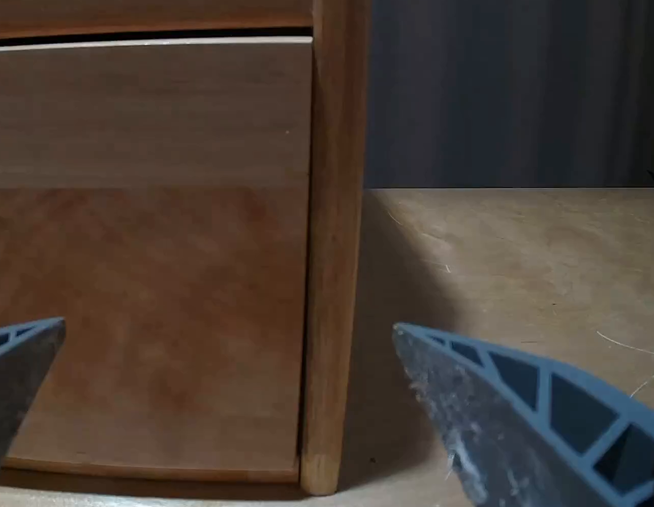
Looking at this photo, what's the depth of pixel x=580, y=217 in inches?
18
Give me the range from the camera to pixel x=256, y=137. Measure in inches.
5
Can you tell how far pixel x=328, y=20 is from the camera in inches?
4
pixel x=122, y=182 vs pixel x=455, y=171, which is further away
pixel x=455, y=171
pixel x=103, y=150 vs pixel x=75, y=433, which is further away
pixel x=75, y=433
In the actual world, pixel x=580, y=217 is how far from pixel x=455, y=171 in inches?
22
how far away is pixel x=75, y=433 from pixel x=103, y=150
Measure in inches.
4
